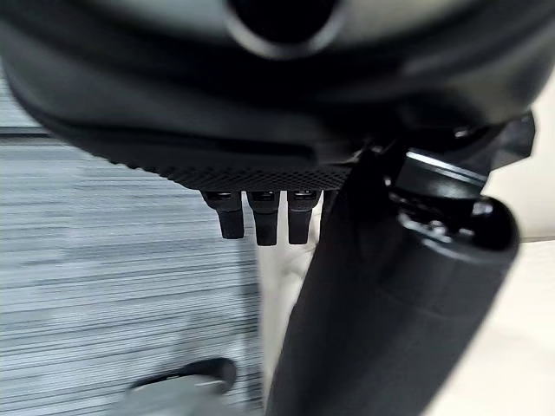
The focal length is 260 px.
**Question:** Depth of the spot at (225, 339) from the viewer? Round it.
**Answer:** about 23 inches

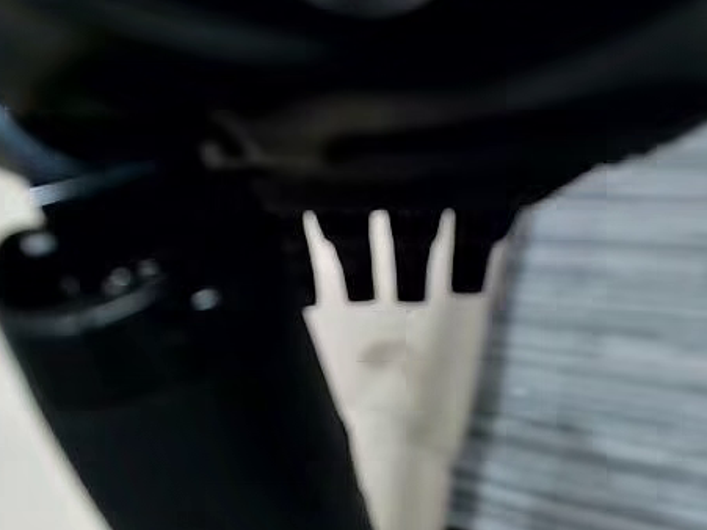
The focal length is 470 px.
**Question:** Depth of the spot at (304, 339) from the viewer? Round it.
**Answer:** about 3 inches

